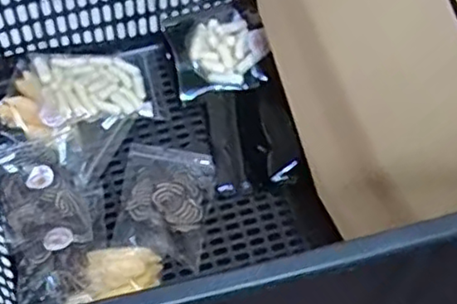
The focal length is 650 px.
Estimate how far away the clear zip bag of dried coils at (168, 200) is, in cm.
67.9
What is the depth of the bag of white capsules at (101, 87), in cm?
72.2
